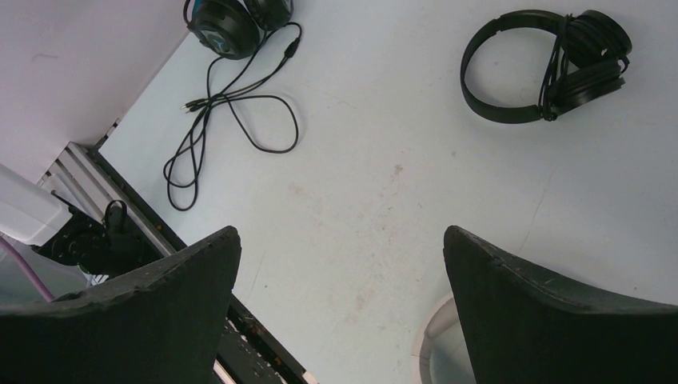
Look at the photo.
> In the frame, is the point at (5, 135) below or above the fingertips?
Above.
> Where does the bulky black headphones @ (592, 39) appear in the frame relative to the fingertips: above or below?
Above.
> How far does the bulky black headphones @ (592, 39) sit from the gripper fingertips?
About 379 mm.
